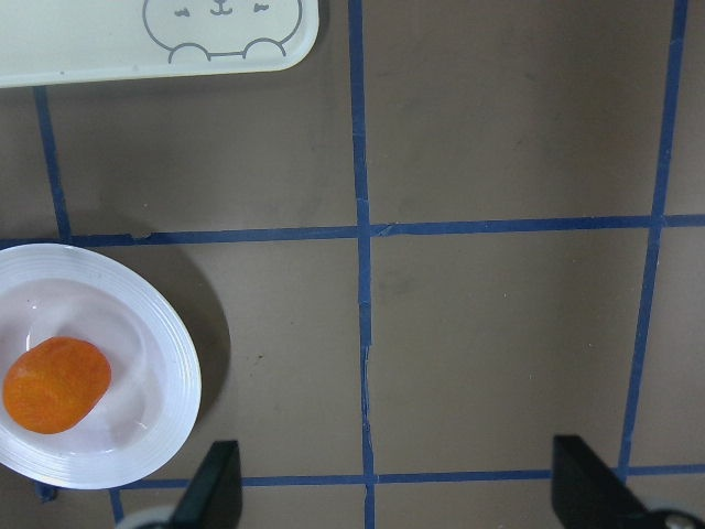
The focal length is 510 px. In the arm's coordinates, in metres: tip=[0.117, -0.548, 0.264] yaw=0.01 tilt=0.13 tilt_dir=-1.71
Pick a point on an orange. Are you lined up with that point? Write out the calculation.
Orange: pixel (57, 380)
Going straight down, the gripper lands at: (376, 262)
Error right in the picture ≈ -0.241 m
Error up in the picture ≈ -0.076 m
Picture right, in the arm's axes = (cos(yaw), sin(yaw)) = (cos(0.01), sin(0.01)) = (1.000, 0.010)
Picture up, in the arm's axes = (-sin(yaw), cos(yaw)) = (-0.010, 1.000)
Move = error right · picture right + error up · picture up = -0.241 · (1.000, 0.010) + (-0.076) · (-0.010, 1.000) = (-0.240, -0.078) m
Target = tip + move = (0.117, -0.548) + (-0.240, -0.078) = (-0.123, -0.626) m
Length of the move = √((-0.240)² + (-0.078)²) = 0.252 m
Lined up (within 0.02 m)? 0.252 ≥ 0.02, so no
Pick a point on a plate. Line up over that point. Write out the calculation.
Plate: pixel (60, 291)
Going straight down, the gripper lands at: (376, 262)
Error right in the picture ≈ -0.257 m
Error up in the picture ≈ -0.017 m
Picture right, in the arm's axes = (cos(yaw), sin(yaw)) = (cos(0.01), sin(0.01)) = (1.000, 0.010)
Picture up, in the arm's axes = (-sin(yaw), cos(yaw)) = (-0.010, 1.000)
Move = error right · picture right + error up · picture up = -0.257 · (1.000, 0.010) + (-0.017) · (-0.010, 1.000) = (-0.257, -0.020) m
Target = tip + move = (0.117, -0.548) + (-0.257, -0.020) = (-0.140, -0.568) m
Length of the move = √((-0.257)² + (-0.020)²) = 0.258 m
Lined up already (within 0.02 m)? 0.258 ≥ 0.02, so no
